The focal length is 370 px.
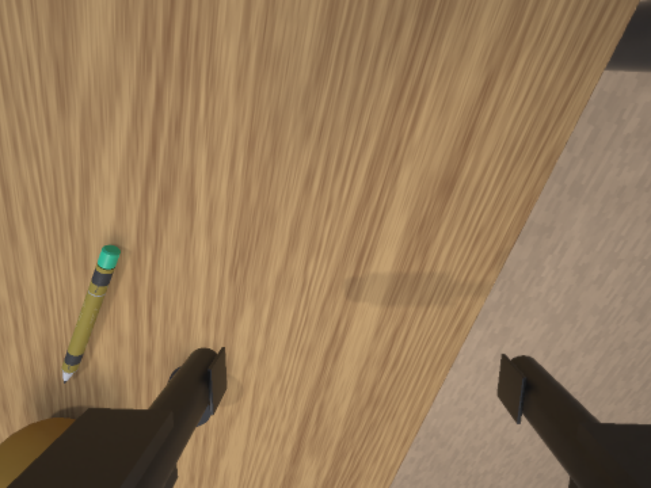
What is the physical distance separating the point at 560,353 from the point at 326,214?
155.3cm

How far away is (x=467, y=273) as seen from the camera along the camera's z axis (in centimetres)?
22.3

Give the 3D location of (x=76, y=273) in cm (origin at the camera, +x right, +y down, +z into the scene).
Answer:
(-14.3, 1.7, 21.1)

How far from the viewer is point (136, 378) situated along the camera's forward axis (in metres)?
0.25

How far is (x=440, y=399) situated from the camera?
1.49 m

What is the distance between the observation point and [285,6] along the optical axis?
15.8 cm

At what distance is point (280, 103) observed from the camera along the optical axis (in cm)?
17.5

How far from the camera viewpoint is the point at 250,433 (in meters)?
0.28

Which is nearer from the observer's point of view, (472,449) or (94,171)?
(94,171)

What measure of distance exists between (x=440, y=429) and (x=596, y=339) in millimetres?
701

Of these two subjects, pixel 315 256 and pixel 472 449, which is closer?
pixel 315 256

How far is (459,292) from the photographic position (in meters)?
0.23

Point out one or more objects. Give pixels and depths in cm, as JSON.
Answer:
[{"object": "pen", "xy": [90, 309], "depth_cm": 21.2}]

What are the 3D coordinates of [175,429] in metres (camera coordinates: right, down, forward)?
(-0.039, 0.049, 0.096)

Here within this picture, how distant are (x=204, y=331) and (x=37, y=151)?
0.432 ft

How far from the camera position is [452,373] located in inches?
56.02

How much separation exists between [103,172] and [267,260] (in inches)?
3.76

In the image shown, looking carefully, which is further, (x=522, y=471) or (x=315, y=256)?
(x=522, y=471)
